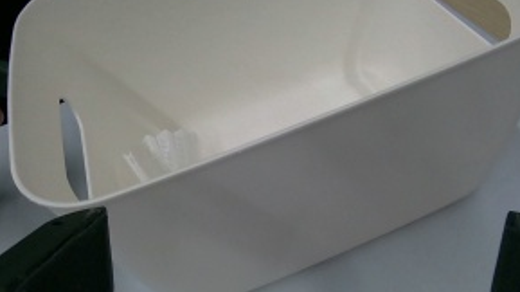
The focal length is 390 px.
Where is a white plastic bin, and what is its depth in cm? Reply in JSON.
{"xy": [297, 107], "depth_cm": 35.0}
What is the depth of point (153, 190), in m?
0.143
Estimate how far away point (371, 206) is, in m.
0.219
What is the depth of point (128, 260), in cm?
18.2
